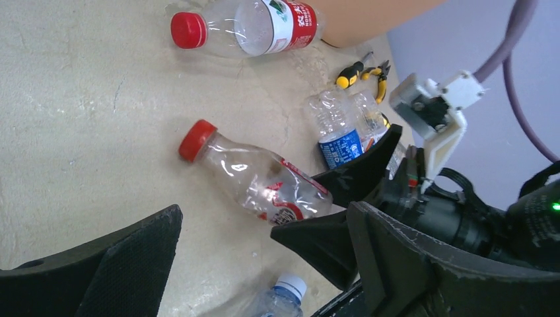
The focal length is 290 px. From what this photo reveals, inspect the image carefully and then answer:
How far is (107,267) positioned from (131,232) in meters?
0.018

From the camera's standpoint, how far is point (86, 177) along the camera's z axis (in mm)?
219

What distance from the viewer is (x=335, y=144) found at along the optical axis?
0.390m

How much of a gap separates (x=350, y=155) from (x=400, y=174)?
7.43 inches

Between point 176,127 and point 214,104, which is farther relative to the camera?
point 214,104

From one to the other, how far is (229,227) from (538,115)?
0.651m

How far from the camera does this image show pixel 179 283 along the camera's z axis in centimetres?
25.0

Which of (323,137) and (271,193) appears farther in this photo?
(323,137)

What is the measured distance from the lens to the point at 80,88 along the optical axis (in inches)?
9.00

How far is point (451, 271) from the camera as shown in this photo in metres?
0.064

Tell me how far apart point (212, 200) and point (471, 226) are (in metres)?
0.224

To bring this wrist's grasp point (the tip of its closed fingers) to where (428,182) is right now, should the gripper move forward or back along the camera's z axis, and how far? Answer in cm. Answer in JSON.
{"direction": "forward", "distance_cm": 4.7}

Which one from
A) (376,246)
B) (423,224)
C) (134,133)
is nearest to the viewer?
(376,246)

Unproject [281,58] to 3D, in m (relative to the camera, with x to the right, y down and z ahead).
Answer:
(-0.003, -0.146, 0.410)

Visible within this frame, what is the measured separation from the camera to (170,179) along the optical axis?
26.4 cm

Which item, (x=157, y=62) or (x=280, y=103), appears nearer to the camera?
(x=157, y=62)

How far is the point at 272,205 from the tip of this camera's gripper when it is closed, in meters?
0.122

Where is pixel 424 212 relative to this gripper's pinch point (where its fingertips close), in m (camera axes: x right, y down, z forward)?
(0.108, 0.013, 0.053)

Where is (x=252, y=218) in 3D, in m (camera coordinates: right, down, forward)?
(-0.035, 0.065, 0.318)

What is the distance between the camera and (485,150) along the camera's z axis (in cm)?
63.7

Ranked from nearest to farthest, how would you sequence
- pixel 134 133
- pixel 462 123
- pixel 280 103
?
pixel 462 123
pixel 134 133
pixel 280 103

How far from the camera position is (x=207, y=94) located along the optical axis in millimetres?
310

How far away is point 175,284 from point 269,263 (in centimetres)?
10.7

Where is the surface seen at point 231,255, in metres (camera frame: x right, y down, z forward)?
(-0.053, 0.098, 0.291)

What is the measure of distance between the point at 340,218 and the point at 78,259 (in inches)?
7.00

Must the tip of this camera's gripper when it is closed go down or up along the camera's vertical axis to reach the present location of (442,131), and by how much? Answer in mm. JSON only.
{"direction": "up", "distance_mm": 43}

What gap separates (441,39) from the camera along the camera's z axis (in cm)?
67.8
